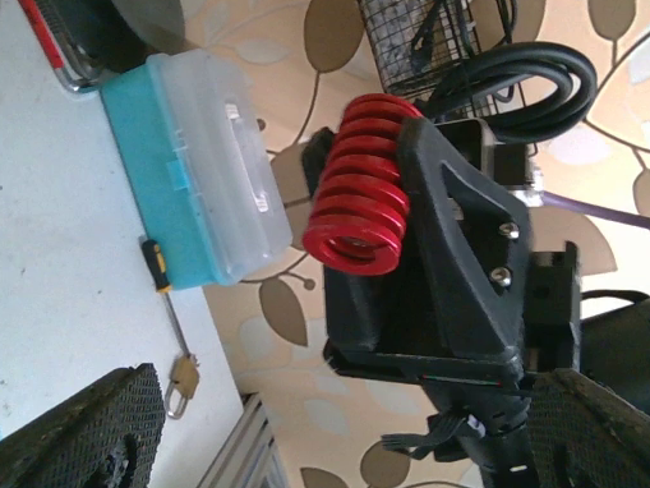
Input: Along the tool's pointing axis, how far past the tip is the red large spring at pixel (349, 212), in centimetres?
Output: 4.6
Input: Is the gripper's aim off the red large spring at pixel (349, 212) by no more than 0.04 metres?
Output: yes
